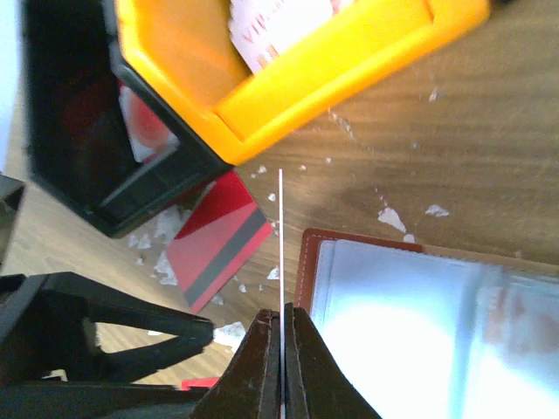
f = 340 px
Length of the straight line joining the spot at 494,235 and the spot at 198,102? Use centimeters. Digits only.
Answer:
13.2
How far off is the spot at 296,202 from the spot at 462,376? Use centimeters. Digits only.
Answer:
10.4
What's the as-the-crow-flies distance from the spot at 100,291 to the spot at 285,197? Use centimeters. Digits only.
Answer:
10.2
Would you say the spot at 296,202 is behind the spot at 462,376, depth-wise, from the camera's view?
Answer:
Yes.
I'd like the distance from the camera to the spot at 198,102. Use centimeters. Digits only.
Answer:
15.2
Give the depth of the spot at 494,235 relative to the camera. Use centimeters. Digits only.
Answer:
12.6
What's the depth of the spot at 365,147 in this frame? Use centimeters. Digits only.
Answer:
16.0
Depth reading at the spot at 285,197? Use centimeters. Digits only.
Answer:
18.5
